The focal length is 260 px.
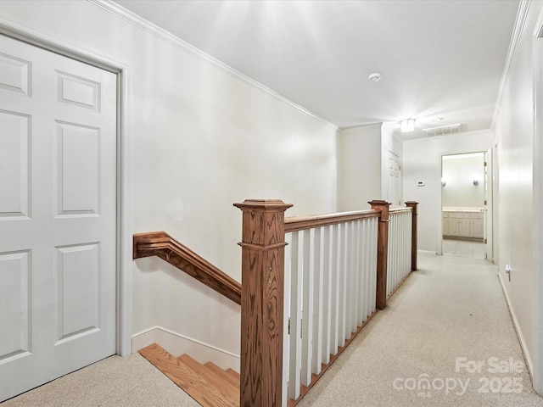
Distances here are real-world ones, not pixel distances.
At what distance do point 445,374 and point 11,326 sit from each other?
7.93 ft

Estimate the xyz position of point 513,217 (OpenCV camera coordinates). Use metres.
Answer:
(2.01, 0.12, 2.19)

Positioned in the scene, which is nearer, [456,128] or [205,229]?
[205,229]

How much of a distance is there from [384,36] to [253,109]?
54.6 inches

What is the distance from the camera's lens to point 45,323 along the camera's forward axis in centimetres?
153

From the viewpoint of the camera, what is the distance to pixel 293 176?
355 cm

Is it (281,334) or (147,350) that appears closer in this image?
(281,334)

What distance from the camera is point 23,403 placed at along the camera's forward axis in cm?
138

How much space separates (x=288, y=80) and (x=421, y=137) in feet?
12.3

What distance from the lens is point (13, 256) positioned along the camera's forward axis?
4.67ft

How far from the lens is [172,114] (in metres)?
2.07

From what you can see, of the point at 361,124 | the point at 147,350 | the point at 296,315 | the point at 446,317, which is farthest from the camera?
the point at 361,124

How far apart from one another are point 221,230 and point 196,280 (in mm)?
490

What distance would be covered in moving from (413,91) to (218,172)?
8.21 feet

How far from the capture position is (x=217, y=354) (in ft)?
7.95

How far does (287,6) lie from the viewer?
1781 mm

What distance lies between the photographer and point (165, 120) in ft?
6.63

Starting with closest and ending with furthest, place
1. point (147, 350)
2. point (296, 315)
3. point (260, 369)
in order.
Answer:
point (260, 369) → point (296, 315) → point (147, 350)

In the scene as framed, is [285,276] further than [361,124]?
No

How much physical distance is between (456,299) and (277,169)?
7.69 feet

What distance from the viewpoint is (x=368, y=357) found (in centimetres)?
166

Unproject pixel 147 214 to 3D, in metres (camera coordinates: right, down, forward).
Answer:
(-0.89, 0.08, 1.90)

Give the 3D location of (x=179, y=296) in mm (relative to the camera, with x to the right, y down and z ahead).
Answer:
(-734, 741, 2105)
